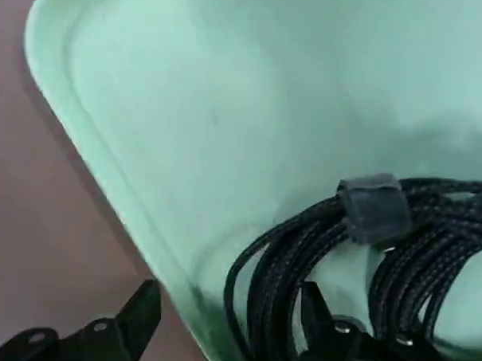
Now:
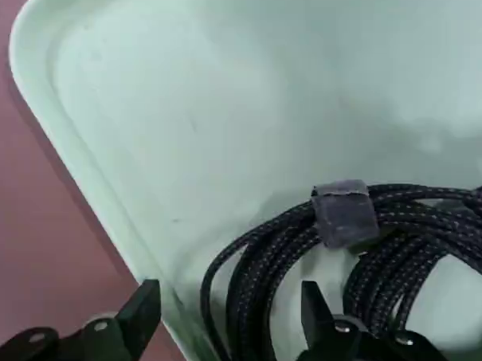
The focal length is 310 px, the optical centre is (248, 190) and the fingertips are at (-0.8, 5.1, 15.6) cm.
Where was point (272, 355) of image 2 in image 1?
[294, 354]
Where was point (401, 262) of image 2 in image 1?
[431, 258]
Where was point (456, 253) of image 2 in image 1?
out of view
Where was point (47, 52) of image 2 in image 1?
[62, 46]
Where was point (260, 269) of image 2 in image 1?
[286, 266]
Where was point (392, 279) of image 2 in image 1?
[422, 275]
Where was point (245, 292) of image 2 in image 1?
[269, 290]
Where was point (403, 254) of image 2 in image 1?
[434, 250]
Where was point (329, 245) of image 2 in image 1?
[358, 240]
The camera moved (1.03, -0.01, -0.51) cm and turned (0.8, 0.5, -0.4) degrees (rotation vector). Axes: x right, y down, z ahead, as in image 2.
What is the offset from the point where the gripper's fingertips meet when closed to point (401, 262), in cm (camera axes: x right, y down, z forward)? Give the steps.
Match in image 1: (431, 258)
Lens distortion: small
Without the rotation = (431, 258) rotated by (-0.8, -0.5, 0.4) degrees = (427, 263)
Shift in x = 427 - 401 = 26 px
Pixels from centre = 427 - 248 = 179 px
Depth = (focal length * move right - pixels from centre * move ahead) / shift = (310 * 1.03 - 179 * (-0.51)) / 26 = (319.3 - (-91.29)) / 26 = 410.59 / 26 = 15.8 cm
Right of the camera = (x - centre x) * depth / focal length = (401 - 248) * 15.8 / 310 = 7.8 cm
Down from the camera = (y - centre y) * depth / focal length = (262 - 190) * 15.8 / 310 = 3.7 cm
Offset = (right, down, depth) - fingertips = (7.8, 3.7, 15.8) - (-0.8, 5.1, 15.6) = (8.6, -1.4, 0.2) cm
Is that point where the fingertips would close? no
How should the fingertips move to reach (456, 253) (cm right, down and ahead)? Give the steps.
Match in image 1: out of view, so can't triangulate
Depth ≈ 14.5 cm
Right of the camera ≈ 9.9 cm
Down from the camera ≈ 3.0 cm
Offset = (right, down, depth) - fingertips = (9.9, 3.0, 14.5) - (-0.8, 5.1, 15.6) = (10.7, -2.1, -1.1) cm
Is that point where the fingertips would close? no
